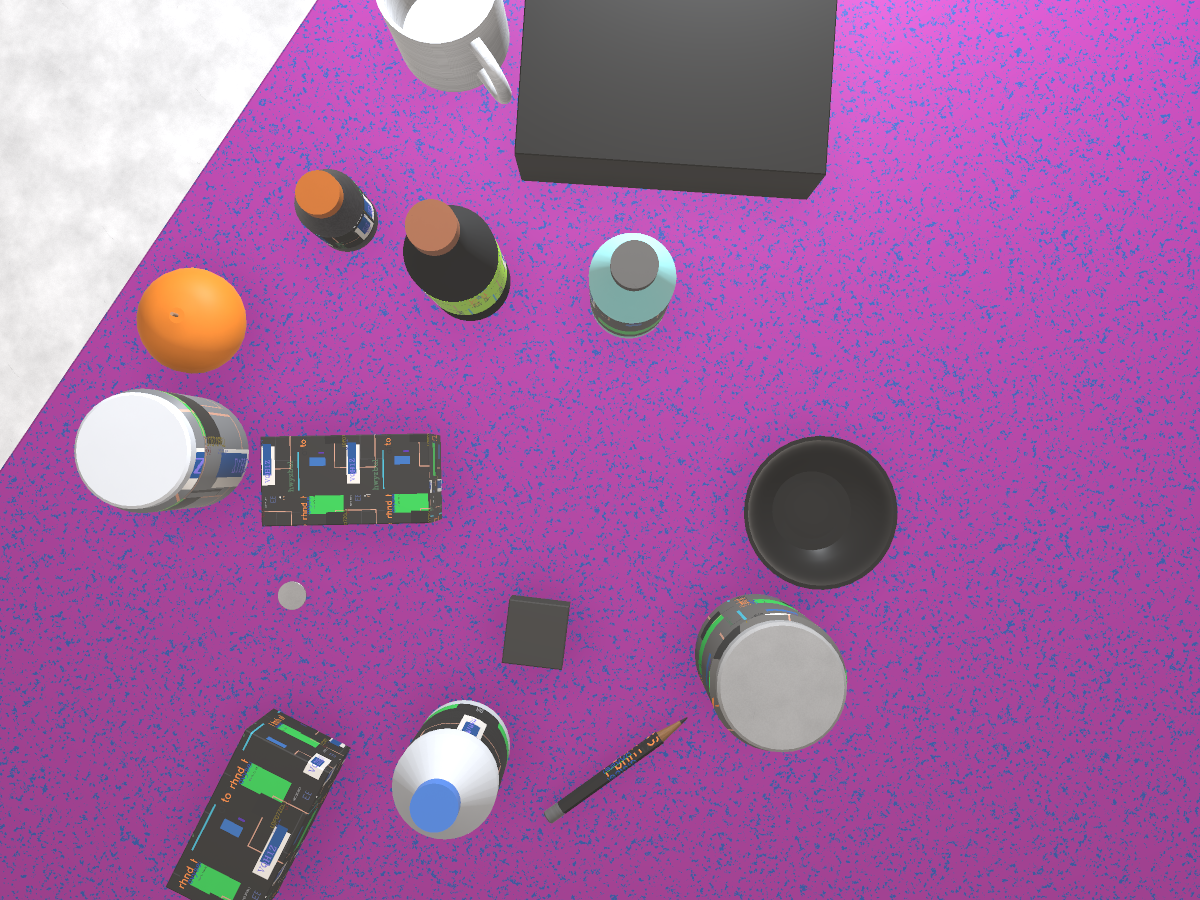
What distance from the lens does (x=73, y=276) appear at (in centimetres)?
168.8

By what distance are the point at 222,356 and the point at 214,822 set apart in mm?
325

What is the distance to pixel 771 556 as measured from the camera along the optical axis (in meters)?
0.960

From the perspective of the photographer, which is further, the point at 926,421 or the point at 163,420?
the point at 926,421

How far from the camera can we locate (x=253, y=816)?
0.903 m

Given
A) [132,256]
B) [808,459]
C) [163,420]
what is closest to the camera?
[163,420]

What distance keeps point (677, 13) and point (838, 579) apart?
0.413 m

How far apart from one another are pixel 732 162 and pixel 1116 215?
0.309m

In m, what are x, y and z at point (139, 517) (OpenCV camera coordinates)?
(-0.345, 0.051, 0.985)

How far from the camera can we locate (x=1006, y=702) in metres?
0.983

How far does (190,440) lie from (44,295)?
0.967 m

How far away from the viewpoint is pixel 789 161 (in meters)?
0.901

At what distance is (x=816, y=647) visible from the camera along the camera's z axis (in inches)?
32.72

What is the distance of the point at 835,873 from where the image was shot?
98.2 cm

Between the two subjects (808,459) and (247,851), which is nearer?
(247,851)

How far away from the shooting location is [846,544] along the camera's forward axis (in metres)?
0.974

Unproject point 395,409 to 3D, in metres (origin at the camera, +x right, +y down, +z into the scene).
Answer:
(-0.153, -0.030, 0.986)
